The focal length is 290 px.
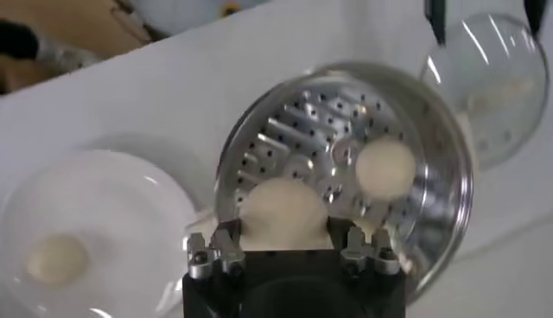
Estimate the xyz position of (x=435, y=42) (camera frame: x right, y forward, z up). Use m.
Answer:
(0.288, 0.524, 0.220)

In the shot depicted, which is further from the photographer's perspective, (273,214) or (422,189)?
(422,189)

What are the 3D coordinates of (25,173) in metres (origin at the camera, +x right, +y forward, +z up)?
(-0.391, 0.437, -0.017)

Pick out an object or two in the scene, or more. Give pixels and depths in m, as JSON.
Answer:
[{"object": "baozi", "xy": [285, 207], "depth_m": 0.228}]

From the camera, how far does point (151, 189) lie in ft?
1.546

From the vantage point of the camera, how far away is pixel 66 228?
46.0 centimetres

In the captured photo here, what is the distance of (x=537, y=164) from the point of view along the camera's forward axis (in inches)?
23.67

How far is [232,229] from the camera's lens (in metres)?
0.199

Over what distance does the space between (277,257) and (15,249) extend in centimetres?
51.7

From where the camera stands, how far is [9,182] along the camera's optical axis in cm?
43.5

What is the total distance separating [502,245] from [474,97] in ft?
1.086

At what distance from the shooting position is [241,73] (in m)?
0.475

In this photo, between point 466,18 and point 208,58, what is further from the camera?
point 466,18

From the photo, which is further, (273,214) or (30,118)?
(30,118)

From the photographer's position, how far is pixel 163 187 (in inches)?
18.63

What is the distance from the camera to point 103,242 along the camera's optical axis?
18.68 inches

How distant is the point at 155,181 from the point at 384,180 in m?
0.354

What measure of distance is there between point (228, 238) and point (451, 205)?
28.1 centimetres
